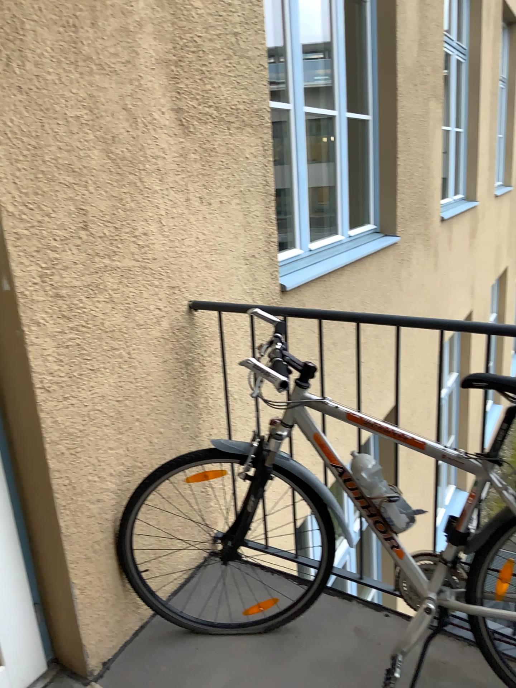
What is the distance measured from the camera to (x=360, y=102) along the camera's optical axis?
157 inches

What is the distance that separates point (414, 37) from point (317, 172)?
1.76 metres

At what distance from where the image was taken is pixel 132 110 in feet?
5.66

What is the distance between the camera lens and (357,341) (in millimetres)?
2590

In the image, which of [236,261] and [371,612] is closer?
[371,612]

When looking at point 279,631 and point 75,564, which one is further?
point 279,631

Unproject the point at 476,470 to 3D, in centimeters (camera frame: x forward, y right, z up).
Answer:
(155, 60, -36)

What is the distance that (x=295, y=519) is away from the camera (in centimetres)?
300

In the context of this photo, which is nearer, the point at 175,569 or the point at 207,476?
the point at 207,476

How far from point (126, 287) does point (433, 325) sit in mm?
967

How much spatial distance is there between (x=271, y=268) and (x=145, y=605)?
1449 mm

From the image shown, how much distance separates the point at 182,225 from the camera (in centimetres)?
200

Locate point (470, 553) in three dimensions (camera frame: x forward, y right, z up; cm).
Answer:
(158, 59, -60)

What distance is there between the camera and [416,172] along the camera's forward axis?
15.2ft

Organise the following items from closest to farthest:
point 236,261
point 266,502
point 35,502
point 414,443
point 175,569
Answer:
point 414,443 → point 35,502 → point 175,569 → point 236,261 → point 266,502

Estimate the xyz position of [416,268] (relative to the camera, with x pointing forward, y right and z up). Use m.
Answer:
(4.81, 1.35, 0.57)

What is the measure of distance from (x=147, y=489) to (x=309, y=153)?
221cm

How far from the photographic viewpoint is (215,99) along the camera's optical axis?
2.10 m

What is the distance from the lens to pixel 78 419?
1.64 m

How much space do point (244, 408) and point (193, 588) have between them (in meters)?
0.72

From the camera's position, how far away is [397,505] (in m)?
1.60

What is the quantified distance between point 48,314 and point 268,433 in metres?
0.72

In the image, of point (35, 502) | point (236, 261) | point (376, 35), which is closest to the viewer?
point (35, 502)
